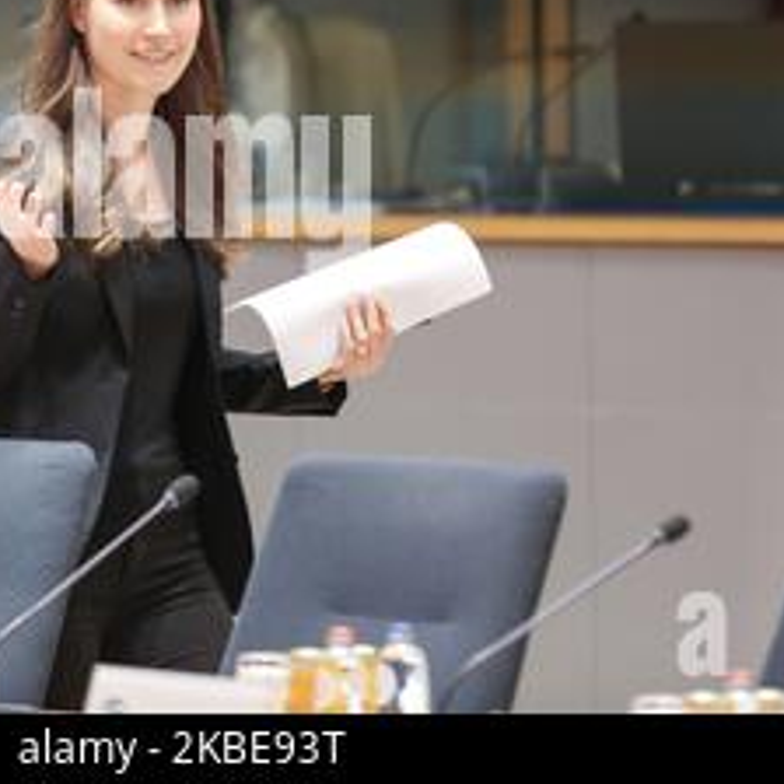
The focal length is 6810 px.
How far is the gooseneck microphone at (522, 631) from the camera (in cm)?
699.6
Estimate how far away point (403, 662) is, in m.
7.500
